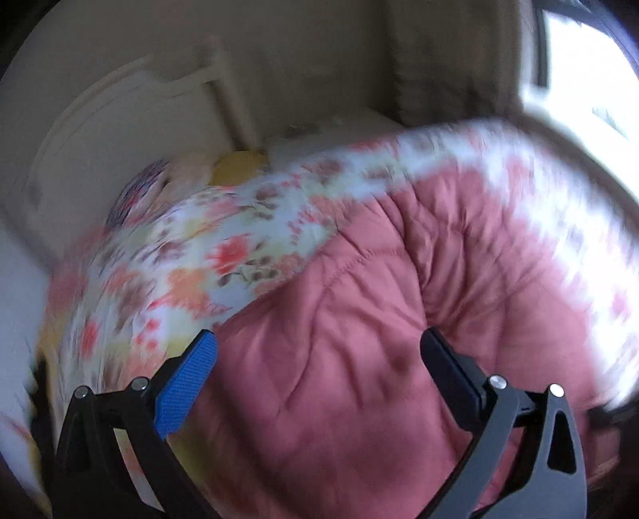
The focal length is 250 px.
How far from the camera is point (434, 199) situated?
0.293 metres

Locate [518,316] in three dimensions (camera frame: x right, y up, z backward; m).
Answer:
(0.196, -0.052, -0.177)

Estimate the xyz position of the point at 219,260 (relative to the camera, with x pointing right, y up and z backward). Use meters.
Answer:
(-0.143, 0.003, -0.342)

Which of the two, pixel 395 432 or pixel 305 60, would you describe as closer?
pixel 395 432

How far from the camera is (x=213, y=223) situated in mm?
396

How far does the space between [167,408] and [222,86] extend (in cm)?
108.9

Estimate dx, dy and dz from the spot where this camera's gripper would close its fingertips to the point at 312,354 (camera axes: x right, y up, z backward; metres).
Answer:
(-0.004, -0.045, -0.074)

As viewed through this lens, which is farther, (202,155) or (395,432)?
(202,155)

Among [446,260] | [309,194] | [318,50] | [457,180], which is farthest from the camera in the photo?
[318,50]

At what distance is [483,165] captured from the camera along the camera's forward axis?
34.6 centimetres

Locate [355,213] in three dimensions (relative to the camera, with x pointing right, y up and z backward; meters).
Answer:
(0.053, 0.068, -0.337)

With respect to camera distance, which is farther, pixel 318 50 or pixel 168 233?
pixel 318 50

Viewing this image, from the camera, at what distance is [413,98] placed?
745 millimetres

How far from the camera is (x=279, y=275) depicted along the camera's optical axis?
11.91 inches

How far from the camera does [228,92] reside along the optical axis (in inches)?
30.92

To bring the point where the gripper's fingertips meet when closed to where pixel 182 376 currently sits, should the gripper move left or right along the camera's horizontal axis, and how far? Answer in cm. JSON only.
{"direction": "left", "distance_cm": 5.1}

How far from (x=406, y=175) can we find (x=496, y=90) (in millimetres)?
480

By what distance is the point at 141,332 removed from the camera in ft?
0.811

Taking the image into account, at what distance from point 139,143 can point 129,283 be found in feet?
3.024

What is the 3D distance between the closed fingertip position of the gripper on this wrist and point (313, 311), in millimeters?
98

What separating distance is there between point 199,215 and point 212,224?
0.122ft

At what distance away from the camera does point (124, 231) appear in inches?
15.57

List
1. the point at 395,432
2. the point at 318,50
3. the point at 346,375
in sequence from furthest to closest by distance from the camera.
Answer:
the point at 318,50 → the point at 346,375 → the point at 395,432

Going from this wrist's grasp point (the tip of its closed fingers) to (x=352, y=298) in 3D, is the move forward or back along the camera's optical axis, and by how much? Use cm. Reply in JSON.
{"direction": "forward", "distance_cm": 10.1}

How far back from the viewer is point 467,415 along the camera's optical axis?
0.061 metres

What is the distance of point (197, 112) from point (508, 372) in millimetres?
1197

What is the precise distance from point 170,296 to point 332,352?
230 mm
